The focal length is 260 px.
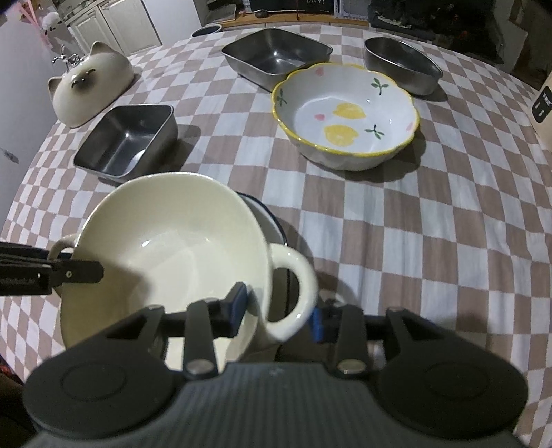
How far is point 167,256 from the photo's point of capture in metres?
0.20

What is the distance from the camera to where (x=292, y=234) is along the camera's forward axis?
22.1 centimetres

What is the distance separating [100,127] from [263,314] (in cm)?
33.3

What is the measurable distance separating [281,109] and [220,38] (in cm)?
31.6

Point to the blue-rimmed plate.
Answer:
[267,215]

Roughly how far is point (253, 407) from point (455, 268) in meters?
0.22

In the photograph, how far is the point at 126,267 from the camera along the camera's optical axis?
0.629 ft

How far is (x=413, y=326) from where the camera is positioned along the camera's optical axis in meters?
0.07

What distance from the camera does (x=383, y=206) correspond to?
0.22 metres

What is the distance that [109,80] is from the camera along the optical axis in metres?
0.32

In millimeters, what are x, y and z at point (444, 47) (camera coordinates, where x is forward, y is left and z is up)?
(975, -1011, 1130)

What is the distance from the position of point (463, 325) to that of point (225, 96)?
0.38m

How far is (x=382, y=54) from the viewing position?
28.2 cm

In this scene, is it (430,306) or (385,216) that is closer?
(430,306)

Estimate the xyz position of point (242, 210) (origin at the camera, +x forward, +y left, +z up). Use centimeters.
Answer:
(15.4, 2.1, 1.5)

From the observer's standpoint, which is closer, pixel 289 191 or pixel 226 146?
pixel 289 191

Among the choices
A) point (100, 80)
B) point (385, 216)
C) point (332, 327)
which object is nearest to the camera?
point (332, 327)

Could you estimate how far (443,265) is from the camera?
19.3 centimetres
